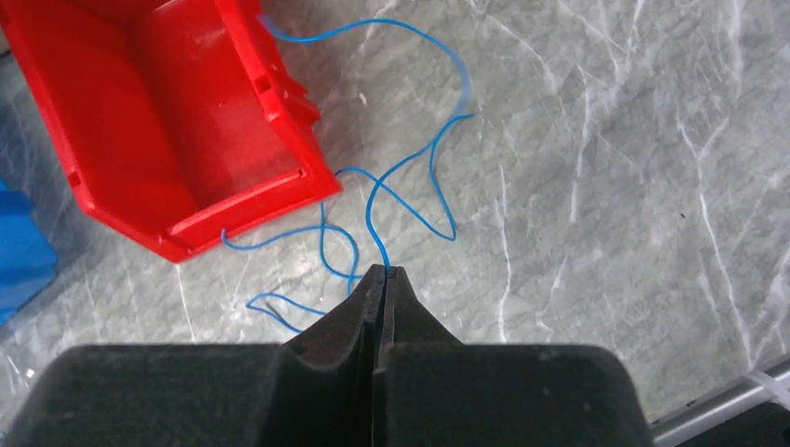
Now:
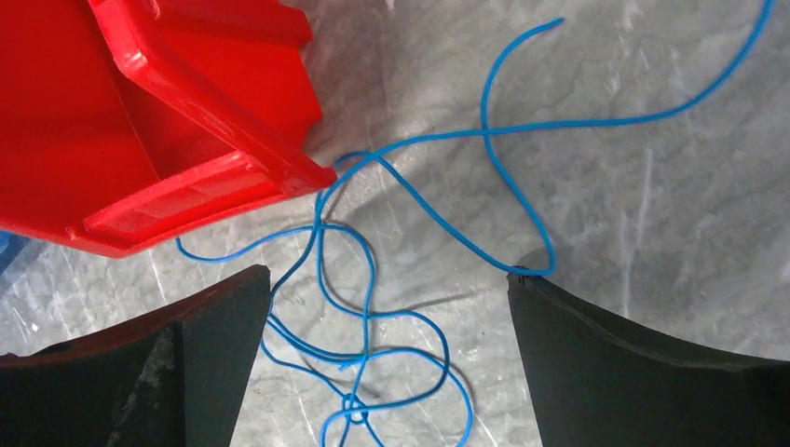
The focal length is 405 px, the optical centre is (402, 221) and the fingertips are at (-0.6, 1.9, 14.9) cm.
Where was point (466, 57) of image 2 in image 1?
[406, 126]
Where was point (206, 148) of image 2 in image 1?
[252, 180]
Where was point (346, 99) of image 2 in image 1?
[339, 151]
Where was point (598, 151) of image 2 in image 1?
[477, 168]
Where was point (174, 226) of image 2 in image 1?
[232, 229]
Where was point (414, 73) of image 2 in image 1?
[379, 134]
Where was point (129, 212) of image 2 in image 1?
[207, 218]
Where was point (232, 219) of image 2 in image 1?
[268, 223]
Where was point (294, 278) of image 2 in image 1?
[301, 271]
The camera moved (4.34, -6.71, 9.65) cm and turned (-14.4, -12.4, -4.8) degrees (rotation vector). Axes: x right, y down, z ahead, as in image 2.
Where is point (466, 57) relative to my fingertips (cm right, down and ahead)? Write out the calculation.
In image 1: (406, 126)
Lens distortion: small
Corrected for the turn = (406, 126) rotated by (14.4, 12.4, 4.8) degrees = (514, 9)
Shift in x = 514 - 466 = 48 px
Pixels from centre = 514 - 402 = 112 px
Depth = (focal length * move right - pixels from centre * move ahead) / shift = (405 * 4.34 - 112 * 9.65) / 48 = (1757.7 - 1080.8) / 48 = 676.9 / 48 = 14.1 cm
Right of the camera = (x - centre x) * depth / focal length = (466 - 402) * 14.1 / 405 = 2.2 cm
Down from the camera = (y - centre y) * depth / focal length = (57 - 221) * 14.1 / 405 = -5.7 cm
Offset = (right, down, depth) - fingertips = (2.2, -5.7, 14.1) - (-0.6, 1.9, 14.9) = (2.8, -7.6, -0.8) cm
Would closing now pinch that exact spot? no
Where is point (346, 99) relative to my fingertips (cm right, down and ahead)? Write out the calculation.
In image 1: (339, 151)
Lens distortion: small
Corrected for the turn = (339, 151) rotated by (14.4, 12.4, 4.8) degrees = (437, 38)
Shift in x = 437 - 346 = 91 px
Pixels from centre = 437 - 402 = 35 px
Depth = (focal length * move right - pixels from centre * move ahead) / shift = (405 * 4.34 - 35 * 9.65) / 91 = (1757.7 - 337.75) / 91 = 1419.95 / 91 = 15.6 cm
Right of the camera = (x - centre x) * depth / focal length = (346 - 402) * 15.6 / 405 = -2.2 cm
Down from the camera = (y - centre y) * depth / focal length = (99 - 221) * 15.6 / 405 = -4.7 cm
Offset = (right, down, depth) - fingertips = (-2.2, -4.7, 15.6) - (-0.6, 1.9, 14.9) = (-1.6, -6.6, 0.7) cm
Would closing now pinch that exact spot? no
